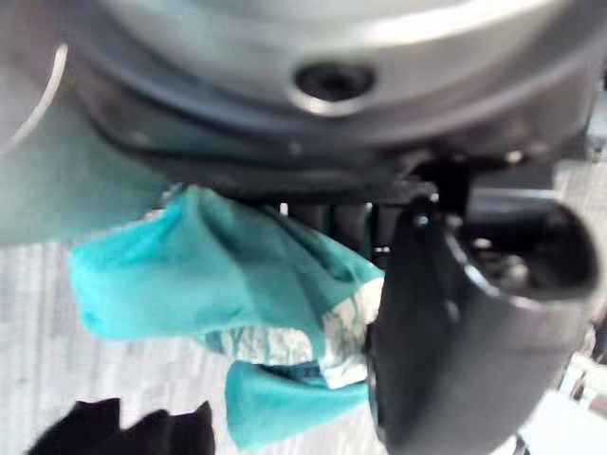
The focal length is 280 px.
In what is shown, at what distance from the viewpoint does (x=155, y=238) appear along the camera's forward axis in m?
0.088

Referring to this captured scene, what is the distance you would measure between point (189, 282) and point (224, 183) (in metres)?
0.033

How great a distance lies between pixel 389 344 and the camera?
0.065 metres

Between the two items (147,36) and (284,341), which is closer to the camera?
(147,36)

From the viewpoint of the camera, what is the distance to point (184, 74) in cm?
4.4

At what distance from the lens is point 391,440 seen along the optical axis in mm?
64

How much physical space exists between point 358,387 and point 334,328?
44 mm

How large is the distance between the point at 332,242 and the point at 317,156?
0.048m

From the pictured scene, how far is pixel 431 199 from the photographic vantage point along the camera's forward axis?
0.207 feet

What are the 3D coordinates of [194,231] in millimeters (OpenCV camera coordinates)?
(-36, -3, 85)

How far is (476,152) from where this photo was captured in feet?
0.169

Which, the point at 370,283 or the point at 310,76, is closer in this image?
the point at 310,76

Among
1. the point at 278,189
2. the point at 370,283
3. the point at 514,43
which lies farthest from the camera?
the point at 370,283

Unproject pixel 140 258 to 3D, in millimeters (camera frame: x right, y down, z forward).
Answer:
(-54, 5, 87)

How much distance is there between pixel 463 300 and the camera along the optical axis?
0.144 feet

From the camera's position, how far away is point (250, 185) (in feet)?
0.228

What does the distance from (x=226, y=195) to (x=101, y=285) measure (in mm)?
47

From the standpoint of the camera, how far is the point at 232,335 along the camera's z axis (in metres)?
0.090

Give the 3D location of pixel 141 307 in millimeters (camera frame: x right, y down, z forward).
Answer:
(-53, 20, 85)

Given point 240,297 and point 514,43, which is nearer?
point 514,43

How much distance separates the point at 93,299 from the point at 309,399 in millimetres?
86

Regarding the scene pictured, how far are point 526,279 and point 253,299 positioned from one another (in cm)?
6.3

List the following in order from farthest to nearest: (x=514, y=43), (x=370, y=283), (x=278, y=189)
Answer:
(x=370, y=283) → (x=278, y=189) → (x=514, y=43)
